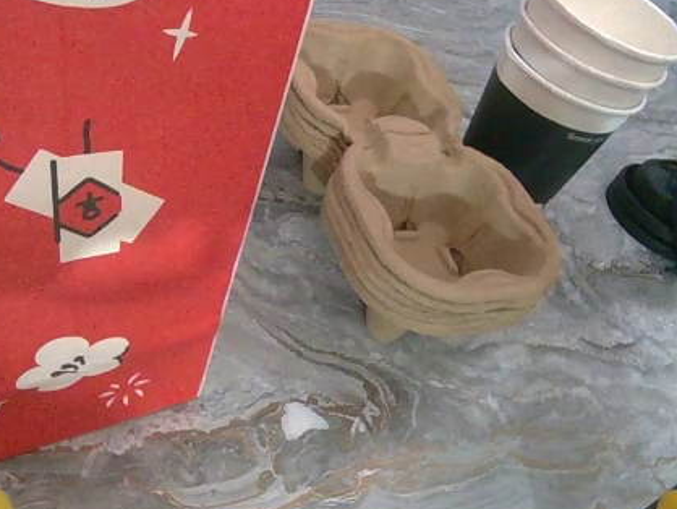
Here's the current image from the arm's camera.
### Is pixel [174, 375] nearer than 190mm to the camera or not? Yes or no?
no

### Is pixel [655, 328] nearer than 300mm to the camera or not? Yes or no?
no

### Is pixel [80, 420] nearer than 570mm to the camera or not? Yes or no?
yes

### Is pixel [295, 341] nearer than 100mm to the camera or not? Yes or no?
no

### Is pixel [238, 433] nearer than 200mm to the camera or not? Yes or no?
no

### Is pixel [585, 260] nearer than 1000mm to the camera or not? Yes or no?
yes

